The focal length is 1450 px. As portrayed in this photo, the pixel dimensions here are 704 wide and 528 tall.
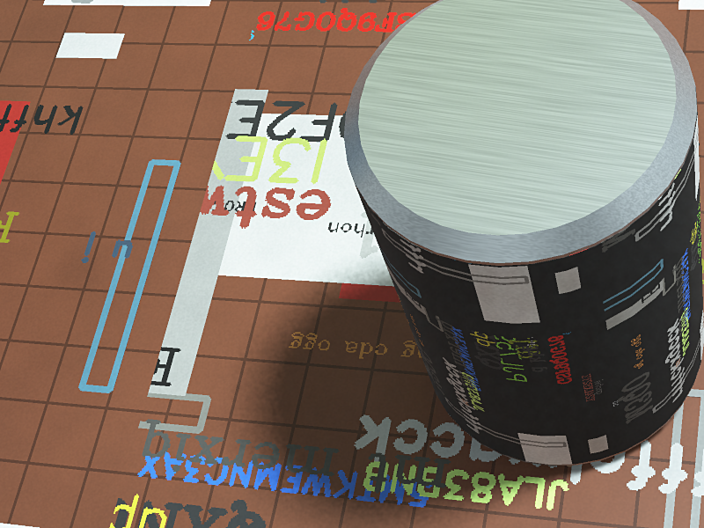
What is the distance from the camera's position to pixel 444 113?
0.302m

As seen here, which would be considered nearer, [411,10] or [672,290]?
[672,290]

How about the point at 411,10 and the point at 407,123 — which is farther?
the point at 411,10

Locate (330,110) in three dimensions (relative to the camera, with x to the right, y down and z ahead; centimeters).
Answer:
(-0.7, -4.8, 45.1)

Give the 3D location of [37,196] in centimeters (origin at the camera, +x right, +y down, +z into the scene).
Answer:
(-10.0, -2.1, 45.9)

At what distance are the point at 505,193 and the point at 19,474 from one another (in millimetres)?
187

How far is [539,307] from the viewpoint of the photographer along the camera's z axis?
29.9 cm

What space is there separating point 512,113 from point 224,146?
0.171 m

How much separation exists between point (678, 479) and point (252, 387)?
11.9cm

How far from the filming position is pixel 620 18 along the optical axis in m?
0.305

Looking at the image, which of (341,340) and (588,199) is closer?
(588,199)

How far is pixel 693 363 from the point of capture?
1.194 feet

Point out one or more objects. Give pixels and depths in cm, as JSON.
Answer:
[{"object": "can", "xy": [539, 216], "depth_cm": 28.4}]

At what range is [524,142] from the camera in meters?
0.294

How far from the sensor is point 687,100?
293 mm

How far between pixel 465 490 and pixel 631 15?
0.136m

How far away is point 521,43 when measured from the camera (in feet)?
1.008

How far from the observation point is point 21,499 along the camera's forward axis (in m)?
0.404
